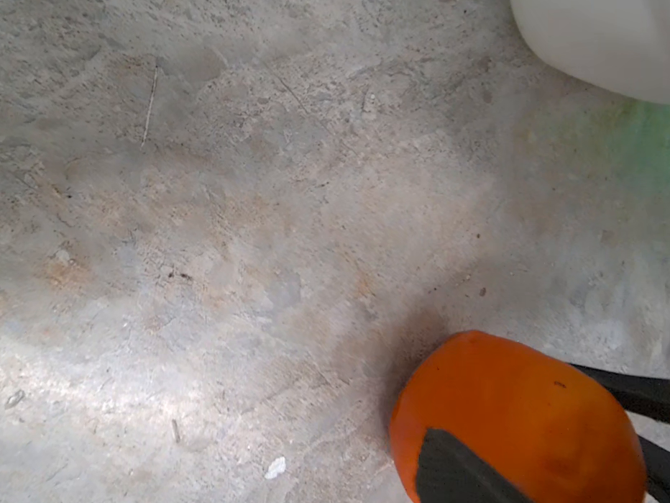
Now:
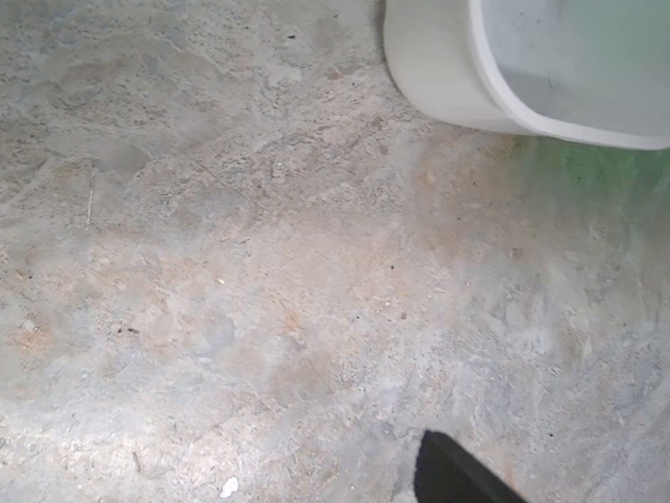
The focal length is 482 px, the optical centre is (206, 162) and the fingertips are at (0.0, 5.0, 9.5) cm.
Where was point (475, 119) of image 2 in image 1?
[613, 66]
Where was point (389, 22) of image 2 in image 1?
out of view
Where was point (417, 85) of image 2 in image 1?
[546, 19]
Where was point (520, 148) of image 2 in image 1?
[626, 117]
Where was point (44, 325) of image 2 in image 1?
[81, 258]
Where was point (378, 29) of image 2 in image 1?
out of view
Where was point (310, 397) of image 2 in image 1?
[373, 374]
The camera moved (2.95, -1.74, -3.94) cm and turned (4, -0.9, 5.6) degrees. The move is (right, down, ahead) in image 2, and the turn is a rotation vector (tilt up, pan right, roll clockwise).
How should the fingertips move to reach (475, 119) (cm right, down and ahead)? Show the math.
Match in image 1: (613, 66)
Lens distortion: small
Corrected for the turn = (613, 66) rotated by (-4, 0.9, -5.6) degrees = (610, 60)
Parallax in x = 610 - 475 = 135 px
Pixels from centre = 610 - 206 = 404 px
Depth = (focal length * move right - pixels from centre * move ahead) / parallax = (482 * 2.95 - 404 * (-3.94)) / 135 = (1421.9 - (-1591.76)) / 135 = 3013.66 / 135 = 22.3 cm
Right of the camera = (x - centre x) * depth / focal length = (475 - 206) * 22.3 / 482 = 12.4 cm
Down from the camera = (y - centre y) * depth / focal length = (119 - 162) * 22.3 / 482 = -2.0 cm
Offset = (right, down, depth) - fingertips = (12.4, -2.0, 22.3) - (0.0, 5.0, 9.5) = (12.4, -7.0, 12.8) cm
Between the fingers? no
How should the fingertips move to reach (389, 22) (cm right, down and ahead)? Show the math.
Match in image 1: out of view, so can't triangulate
Estimated depth: about 23.0 cm
Right of the camera: about 8.8 cm
Down from the camera: about -6.2 cm
Offset = (right, down, depth) - fingertips = (8.8, -6.2, 23.0) - (0.0, 5.0, 9.5) = (8.8, -11.2, 13.5) cm
Between the fingers? no
